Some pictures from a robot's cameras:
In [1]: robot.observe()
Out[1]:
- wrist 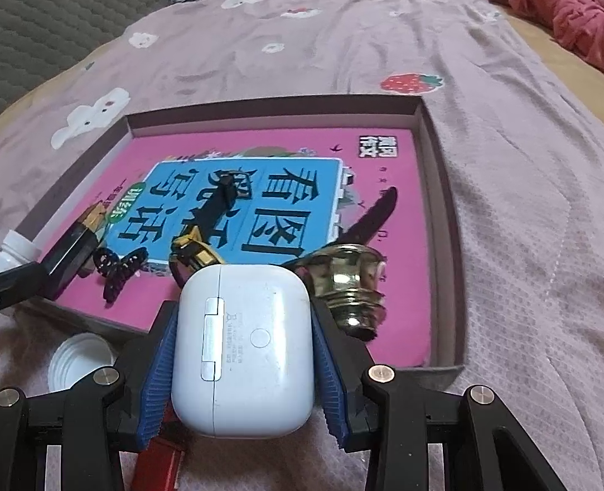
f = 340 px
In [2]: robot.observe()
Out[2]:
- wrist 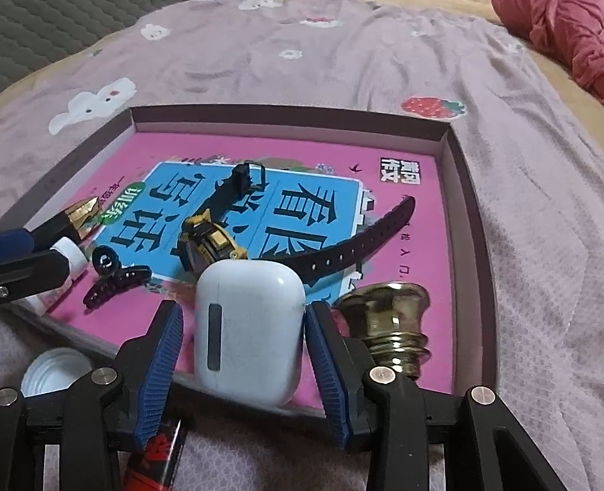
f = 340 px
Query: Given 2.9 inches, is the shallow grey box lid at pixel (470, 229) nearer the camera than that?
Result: Nope
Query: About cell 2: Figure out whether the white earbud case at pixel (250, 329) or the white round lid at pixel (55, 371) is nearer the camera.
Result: white earbud case
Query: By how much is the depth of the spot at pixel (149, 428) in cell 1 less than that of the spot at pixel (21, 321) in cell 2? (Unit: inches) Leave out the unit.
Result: 3.6
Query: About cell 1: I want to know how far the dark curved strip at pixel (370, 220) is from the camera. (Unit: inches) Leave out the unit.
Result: 7.5
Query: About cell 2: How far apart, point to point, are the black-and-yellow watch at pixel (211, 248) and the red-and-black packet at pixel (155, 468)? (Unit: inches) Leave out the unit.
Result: 4.1
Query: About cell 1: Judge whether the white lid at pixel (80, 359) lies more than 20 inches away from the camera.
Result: Nope
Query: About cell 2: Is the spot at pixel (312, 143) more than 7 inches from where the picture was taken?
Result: Yep
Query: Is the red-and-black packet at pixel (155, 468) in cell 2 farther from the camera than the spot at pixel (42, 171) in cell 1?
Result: Nope
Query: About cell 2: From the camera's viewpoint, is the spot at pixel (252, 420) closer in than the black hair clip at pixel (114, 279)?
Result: Yep
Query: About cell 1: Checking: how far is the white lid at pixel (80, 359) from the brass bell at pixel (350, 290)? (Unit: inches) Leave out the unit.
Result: 6.4
